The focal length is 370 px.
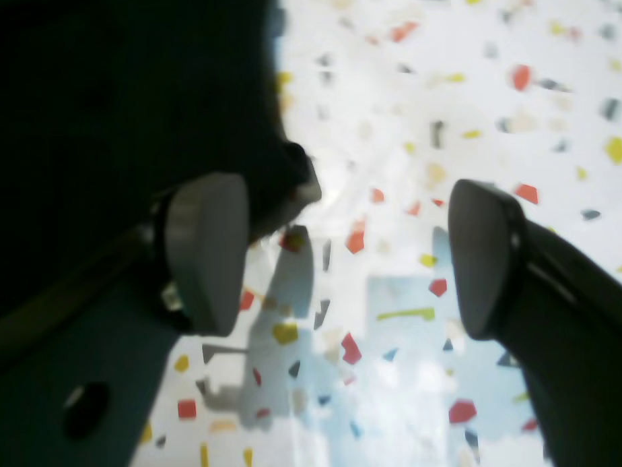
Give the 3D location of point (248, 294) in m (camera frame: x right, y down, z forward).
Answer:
(-0.032, 0.032, 0.199)

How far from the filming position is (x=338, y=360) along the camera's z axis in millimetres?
192

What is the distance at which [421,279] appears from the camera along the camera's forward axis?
0.187 m

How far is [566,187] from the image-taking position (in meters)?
0.183

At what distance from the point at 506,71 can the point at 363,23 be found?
0.275 feet

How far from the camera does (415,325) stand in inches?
7.37

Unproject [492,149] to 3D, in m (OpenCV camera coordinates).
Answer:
(0.098, -0.045, 0.191)

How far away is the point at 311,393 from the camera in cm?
19.3

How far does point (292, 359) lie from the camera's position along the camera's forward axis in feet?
0.640

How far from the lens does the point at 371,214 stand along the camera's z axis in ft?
0.633

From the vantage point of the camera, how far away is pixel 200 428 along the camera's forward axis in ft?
0.653

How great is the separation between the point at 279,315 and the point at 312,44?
149 mm

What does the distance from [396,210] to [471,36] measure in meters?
0.107

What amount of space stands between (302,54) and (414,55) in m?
0.062

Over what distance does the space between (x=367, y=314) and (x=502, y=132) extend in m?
0.122

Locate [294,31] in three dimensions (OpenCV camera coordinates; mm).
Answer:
(-9, -112, 208)

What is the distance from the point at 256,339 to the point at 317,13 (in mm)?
183

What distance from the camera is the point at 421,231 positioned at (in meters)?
0.189
